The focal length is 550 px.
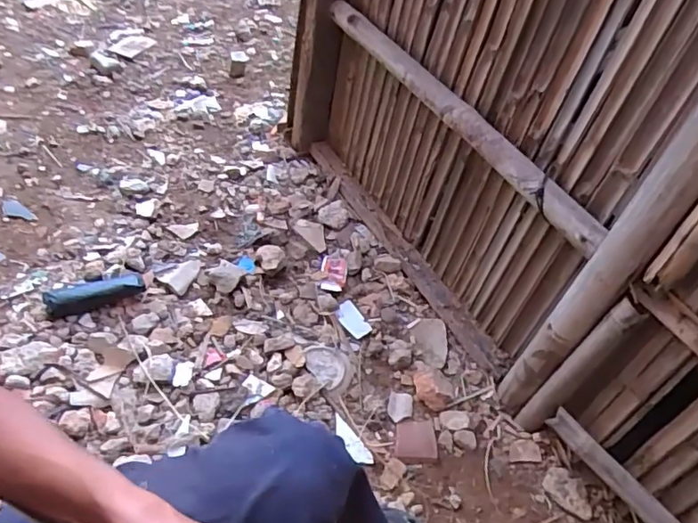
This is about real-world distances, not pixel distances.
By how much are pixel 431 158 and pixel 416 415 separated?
2.086 feet

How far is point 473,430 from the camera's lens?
119.5 cm

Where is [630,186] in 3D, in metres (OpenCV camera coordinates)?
(0.479, -0.127, 0.952)

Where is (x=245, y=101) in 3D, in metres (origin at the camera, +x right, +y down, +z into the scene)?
(-0.382, -0.588, 2.026)

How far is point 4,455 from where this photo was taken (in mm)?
398

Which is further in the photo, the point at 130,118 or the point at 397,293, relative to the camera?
the point at 130,118

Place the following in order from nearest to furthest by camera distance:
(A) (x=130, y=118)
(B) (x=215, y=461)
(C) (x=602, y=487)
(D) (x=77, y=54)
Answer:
(B) (x=215, y=461) → (C) (x=602, y=487) → (A) (x=130, y=118) → (D) (x=77, y=54)

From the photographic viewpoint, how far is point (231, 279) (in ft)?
4.487

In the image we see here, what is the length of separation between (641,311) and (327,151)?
113.7cm

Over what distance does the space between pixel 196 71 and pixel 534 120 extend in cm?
151.8

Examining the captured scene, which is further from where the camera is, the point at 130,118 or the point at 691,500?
the point at 130,118

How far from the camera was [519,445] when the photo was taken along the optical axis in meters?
1.192

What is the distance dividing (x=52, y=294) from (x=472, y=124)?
997mm

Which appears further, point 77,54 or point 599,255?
point 77,54

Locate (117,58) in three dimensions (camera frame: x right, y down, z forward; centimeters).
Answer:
(-91.6, -80.0, 216.7)

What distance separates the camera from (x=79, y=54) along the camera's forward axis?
212.0 centimetres

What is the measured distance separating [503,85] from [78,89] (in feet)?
5.088

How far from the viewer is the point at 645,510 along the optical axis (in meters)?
1.003

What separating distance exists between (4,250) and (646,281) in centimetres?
143.2

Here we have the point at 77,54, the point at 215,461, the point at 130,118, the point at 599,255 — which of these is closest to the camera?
the point at 215,461

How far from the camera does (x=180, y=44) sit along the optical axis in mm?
2376

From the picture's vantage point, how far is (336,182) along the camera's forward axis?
169.7 cm

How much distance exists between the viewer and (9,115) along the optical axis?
5.919 ft
